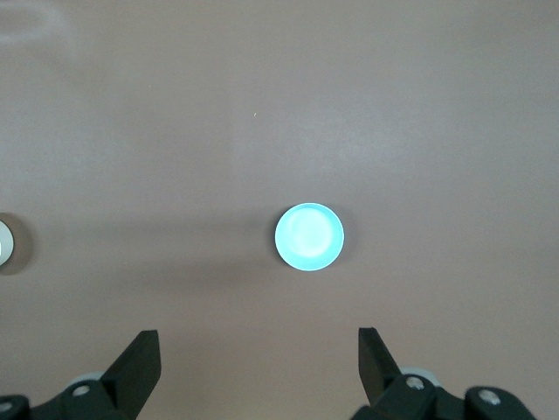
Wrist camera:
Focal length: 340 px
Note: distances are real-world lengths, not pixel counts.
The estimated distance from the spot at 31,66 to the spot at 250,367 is 672 millimetres.
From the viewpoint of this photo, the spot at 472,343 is 639 millimetres away.
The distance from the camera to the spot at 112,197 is 610 millimetres.
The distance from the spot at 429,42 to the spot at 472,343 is 558 millimetres.
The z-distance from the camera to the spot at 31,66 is 590 millimetres.
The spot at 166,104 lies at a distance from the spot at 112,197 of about 194 millimetres.
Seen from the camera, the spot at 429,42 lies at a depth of 581 millimetres.
